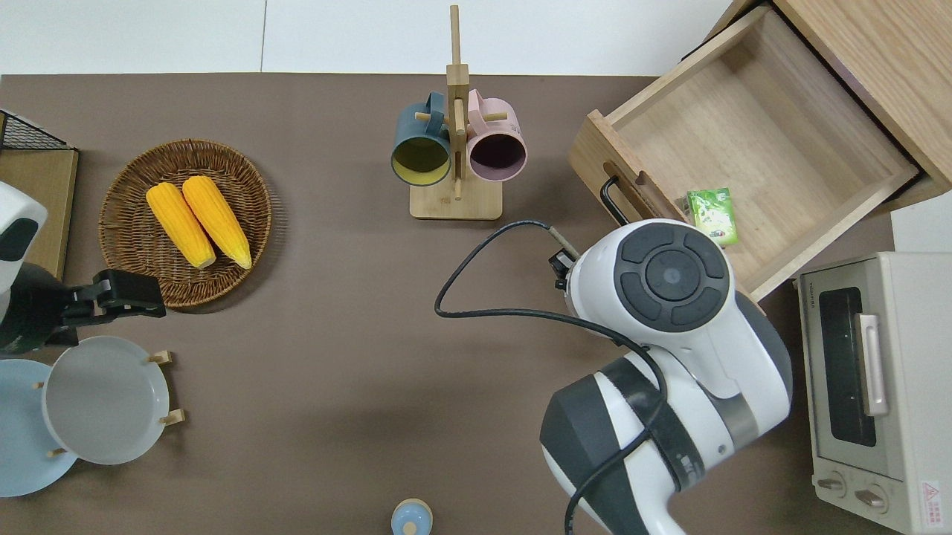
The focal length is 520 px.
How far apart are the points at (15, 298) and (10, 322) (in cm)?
1.7
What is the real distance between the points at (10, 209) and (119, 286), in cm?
10.5
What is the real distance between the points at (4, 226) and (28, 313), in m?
0.075
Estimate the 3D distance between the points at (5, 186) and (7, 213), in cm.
2.6
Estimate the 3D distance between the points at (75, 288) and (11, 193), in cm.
10.2
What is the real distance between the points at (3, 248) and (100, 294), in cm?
9.3
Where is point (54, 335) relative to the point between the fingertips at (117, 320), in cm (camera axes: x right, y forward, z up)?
-3.9, -3.0, -1.1
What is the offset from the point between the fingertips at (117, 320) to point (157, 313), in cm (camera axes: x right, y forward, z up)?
4.9, -1.3, 0.9
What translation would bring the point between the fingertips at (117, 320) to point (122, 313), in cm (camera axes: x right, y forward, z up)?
4.3, -5.5, 1.2
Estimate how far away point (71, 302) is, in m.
0.414
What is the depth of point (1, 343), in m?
0.367
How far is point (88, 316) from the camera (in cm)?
44.2
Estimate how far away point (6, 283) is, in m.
0.345
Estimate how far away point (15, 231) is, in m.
0.341
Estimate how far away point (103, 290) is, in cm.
42.4
